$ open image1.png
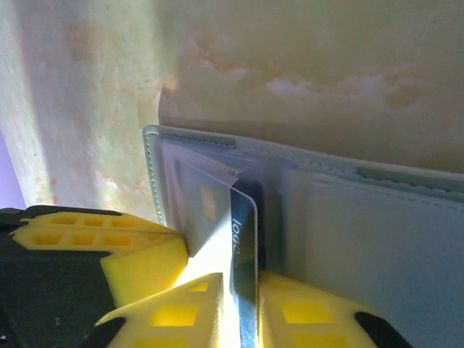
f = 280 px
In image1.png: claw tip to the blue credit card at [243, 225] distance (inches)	0.8
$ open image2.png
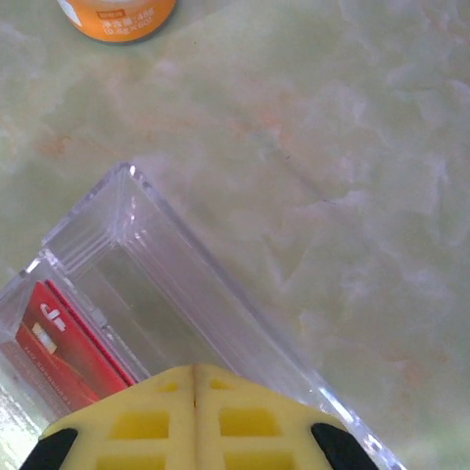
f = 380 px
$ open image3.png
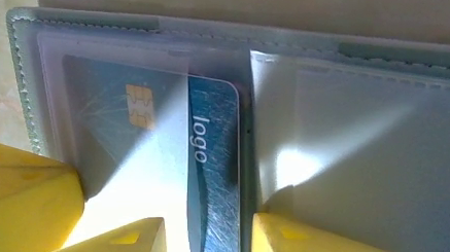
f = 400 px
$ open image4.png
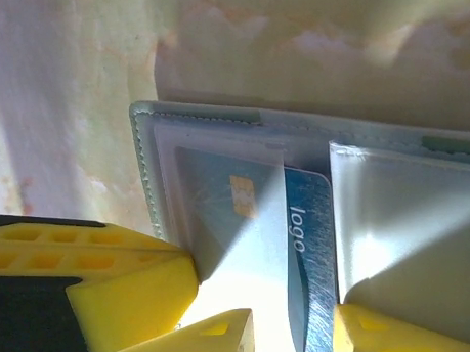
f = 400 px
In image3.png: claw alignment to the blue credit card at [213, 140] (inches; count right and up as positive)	+0.0, +0.9
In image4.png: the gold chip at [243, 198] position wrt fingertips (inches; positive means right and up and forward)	-0.5, +0.9, +0.7
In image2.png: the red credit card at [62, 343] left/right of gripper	left
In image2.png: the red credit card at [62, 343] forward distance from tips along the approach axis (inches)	0.9
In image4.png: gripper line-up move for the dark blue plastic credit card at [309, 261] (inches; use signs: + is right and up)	+0.1, +0.6
